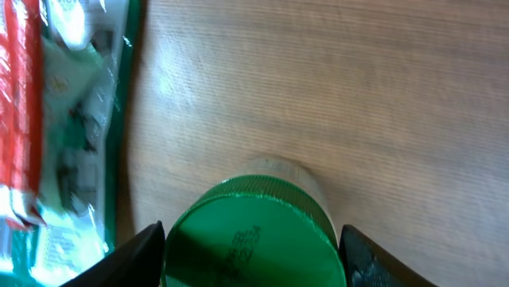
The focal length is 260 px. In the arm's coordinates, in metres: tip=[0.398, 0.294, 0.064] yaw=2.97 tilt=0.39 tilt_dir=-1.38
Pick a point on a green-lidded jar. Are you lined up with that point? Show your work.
Green-lidded jar: pixel (253, 236)
Spot straight below the gripper: (251, 238)
Gap right in the picture ≈ 0.003 m
Gap up in the picture ≈ 0.006 m
Picture right, in the arm's axes = (cos(yaw), sin(yaw)) = (cos(2.97), sin(2.97)) = (-0.985, 0.171)
Picture up, in the arm's axes = (-sin(yaw), cos(yaw)) = (-0.171, -0.985)
Move = gap right * picture right + gap up * picture up = 0.003 * (-0.985, 0.171) + 0.006 * (-0.171, -0.985) = (-0.004, -0.005) m
New position = tip + move = (0.398, 0.294) + (-0.004, -0.005) = (0.394, 0.289) m
Distance to move = sqrt((-0.004)^2 + (-0.005)^2) = 0.006 m
Lined up (within 0.02 m)? 0.006 < 0.02, so yes
